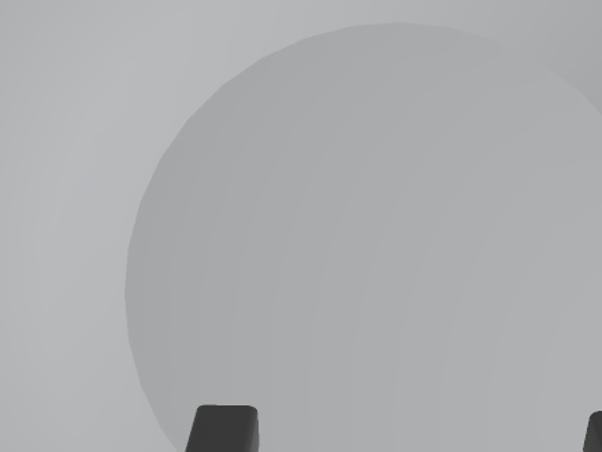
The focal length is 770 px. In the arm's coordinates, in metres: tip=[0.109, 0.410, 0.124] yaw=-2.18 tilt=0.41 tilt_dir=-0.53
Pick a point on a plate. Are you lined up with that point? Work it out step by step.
Plate: pixel (382, 232)
Going straight down, the gripper lands at: (399, 302)
Offset right in the image ≈ -0.005 m
Offset up in the image ≈ 0.020 m
Image right, in the arm's axes = (cos(yaw), sin(yaw)) = (cos(-2.18), sin(-2.18)) = (-0.572, -0.820)
Image up, in the arm's axes = (-sin(yaw), cos(yaw)) = (0.820, -0.572)
Move = offset right × image right + offset up × image up = -0.005 × (-0.572, -0.820) + 0.020 × (0.820, -0.572) = (0.019, -0.007) m
Goal = tip + move = (0.109, 0.410) + (0.019, -0.007) = (0.128, 0.403) m
Length of the move = √(0.019² + (-0.007)²) = 0.02025 m
Lined up (within 0.02 m)? 0.02025 ≥ 0.02, so no
